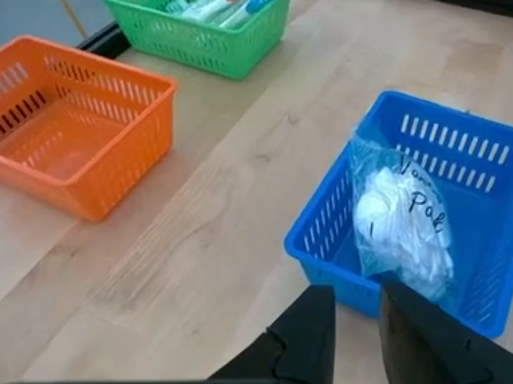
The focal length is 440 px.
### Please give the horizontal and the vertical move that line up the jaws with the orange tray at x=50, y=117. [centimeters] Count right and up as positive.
[-23.2, +1.1]

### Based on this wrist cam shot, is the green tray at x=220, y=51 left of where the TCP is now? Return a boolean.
true

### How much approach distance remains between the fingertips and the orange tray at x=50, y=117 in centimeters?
26.9

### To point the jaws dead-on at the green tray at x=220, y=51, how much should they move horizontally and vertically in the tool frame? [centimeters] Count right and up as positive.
[-9.3, +6.3]

